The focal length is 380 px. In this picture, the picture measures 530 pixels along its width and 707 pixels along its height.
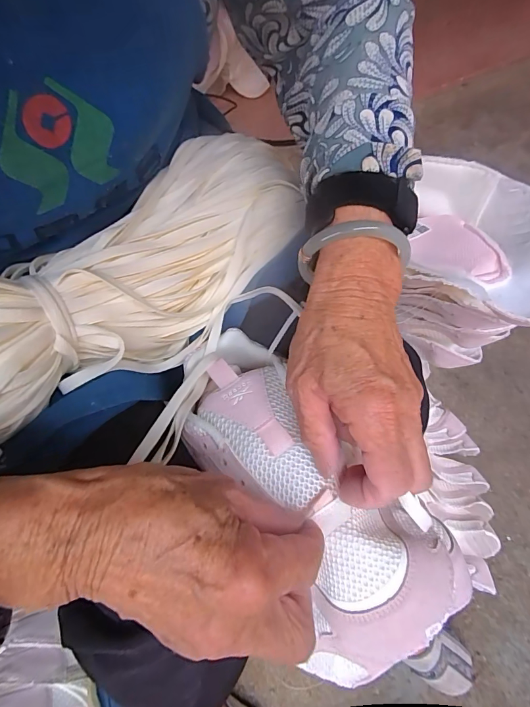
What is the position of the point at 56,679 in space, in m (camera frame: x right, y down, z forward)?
(-0.211, 0.329, 0.380)

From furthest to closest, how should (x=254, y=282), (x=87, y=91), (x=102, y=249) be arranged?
(x=254, y=282) → (x=102, y=249) → (x=87, y=91)

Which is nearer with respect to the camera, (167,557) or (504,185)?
(167,557)

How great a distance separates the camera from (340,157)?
0.712 feet

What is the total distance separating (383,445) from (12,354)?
0.683ft

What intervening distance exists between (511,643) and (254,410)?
61.9 centimetres

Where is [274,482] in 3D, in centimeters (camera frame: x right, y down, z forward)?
(0.6, 7.9, 23.1)

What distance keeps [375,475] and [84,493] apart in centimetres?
13.5

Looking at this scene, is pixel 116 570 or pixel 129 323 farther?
pixel 129 323

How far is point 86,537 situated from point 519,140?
47.81 inches

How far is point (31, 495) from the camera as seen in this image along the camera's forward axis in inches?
5.74

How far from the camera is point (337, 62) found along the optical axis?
0.229m

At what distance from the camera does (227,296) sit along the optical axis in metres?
0.300

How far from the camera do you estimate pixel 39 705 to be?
1.196 ft

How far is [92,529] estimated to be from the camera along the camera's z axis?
0.483 feet

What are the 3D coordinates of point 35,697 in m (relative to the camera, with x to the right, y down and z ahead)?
(-0.225, 0.336, 0.368)

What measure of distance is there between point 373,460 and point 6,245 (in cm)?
25.9

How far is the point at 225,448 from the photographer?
0.236 m

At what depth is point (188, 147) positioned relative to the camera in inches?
12.71

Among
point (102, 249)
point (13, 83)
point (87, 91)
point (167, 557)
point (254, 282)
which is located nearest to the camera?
point (167, 557)

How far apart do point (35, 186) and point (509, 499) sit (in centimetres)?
76.1

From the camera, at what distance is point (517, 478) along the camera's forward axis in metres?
0.635

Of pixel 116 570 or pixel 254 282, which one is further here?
pixel 254 282
